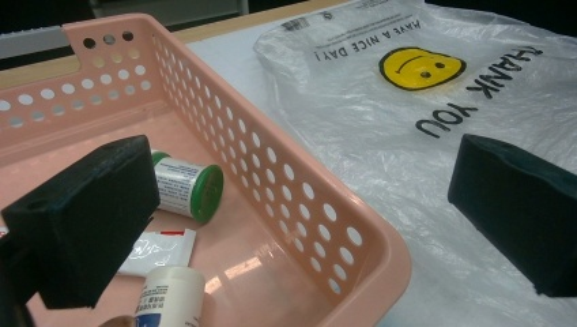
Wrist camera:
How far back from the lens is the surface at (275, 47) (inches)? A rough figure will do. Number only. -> 15
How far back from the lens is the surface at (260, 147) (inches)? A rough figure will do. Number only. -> 6
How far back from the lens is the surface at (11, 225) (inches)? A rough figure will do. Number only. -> 2
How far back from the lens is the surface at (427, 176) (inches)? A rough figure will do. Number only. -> 9
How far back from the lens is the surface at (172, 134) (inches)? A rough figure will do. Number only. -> 11
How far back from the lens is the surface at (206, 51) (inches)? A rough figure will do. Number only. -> 15
